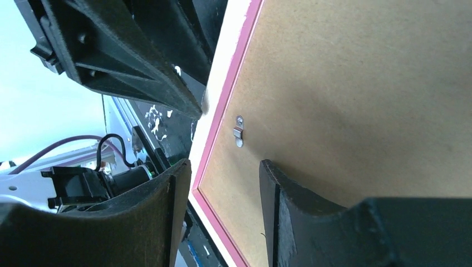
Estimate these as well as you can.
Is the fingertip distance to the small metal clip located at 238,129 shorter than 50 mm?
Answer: yes
